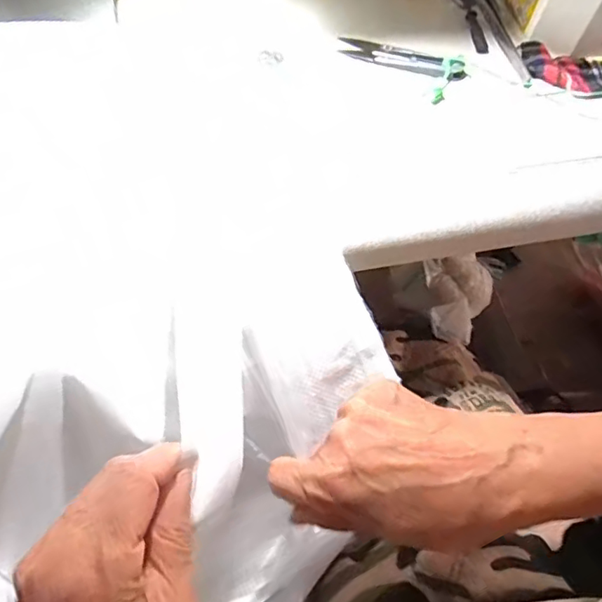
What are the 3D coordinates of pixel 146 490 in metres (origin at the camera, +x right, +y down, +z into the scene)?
(-0.060, 0.074, 0.208)

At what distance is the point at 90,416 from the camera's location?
0.313 meters

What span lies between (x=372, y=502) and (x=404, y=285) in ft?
1.288

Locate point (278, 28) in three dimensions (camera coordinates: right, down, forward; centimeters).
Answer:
(-1.8, -21.9, 43.0)

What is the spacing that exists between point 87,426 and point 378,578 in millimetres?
190

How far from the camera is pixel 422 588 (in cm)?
28.6

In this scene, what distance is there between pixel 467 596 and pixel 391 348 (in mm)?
271

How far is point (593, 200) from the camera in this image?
1.223 feet

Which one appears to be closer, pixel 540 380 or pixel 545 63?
pixel 545 63

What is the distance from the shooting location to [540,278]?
3.332 feet

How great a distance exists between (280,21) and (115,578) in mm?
411

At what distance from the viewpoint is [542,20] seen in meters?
0.408

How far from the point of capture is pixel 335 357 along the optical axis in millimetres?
340

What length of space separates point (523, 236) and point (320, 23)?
24.1 cm

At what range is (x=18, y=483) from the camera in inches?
12.59

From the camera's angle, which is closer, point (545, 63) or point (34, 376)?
point (34, 376)

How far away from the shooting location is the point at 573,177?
38.2 centimetres

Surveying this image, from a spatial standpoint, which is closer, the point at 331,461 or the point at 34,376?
the point at 331,461

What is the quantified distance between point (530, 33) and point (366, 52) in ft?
0.425

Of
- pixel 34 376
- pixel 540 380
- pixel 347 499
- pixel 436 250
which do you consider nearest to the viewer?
pixel 347 499

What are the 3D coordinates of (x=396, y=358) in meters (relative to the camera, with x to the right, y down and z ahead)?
(0.093, 0.056, 0.525)

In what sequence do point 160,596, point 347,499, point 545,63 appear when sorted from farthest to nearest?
1. point 545,63
2. point 347,499
3. point 160,596

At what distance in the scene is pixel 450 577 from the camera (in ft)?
0.956
